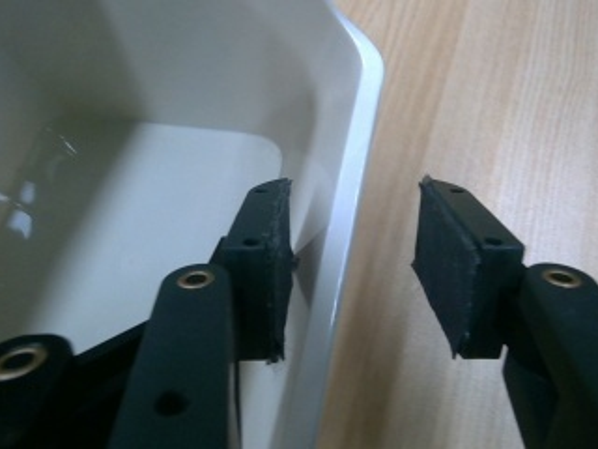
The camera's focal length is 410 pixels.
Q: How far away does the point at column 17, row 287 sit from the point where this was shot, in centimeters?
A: 17.3 cm.
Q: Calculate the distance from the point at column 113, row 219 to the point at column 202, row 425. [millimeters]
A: 145 mm.
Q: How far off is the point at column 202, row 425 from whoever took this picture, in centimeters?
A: 4.8 cm.
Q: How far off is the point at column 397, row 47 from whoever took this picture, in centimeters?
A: 18.3 cm.
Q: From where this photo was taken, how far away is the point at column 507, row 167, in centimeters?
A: 15.1 cm.
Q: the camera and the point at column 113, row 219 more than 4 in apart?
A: Yes.
